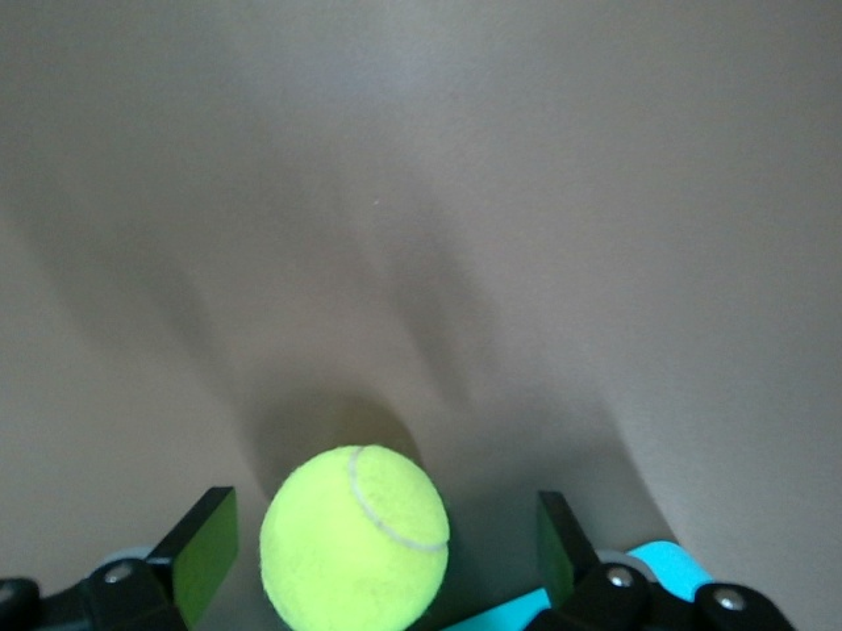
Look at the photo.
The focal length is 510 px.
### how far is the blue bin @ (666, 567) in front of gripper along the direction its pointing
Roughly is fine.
Something like 1 in.

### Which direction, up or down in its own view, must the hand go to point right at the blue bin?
Down, in the image.

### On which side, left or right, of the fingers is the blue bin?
Right, as far as I can tell.

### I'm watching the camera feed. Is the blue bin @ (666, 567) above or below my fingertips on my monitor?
The blue bin @ (666, 567) appears below the fingertips in the photo.

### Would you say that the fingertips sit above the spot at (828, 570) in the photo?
Yes.

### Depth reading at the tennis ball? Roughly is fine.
The camera is 6 in from the tennis ball.

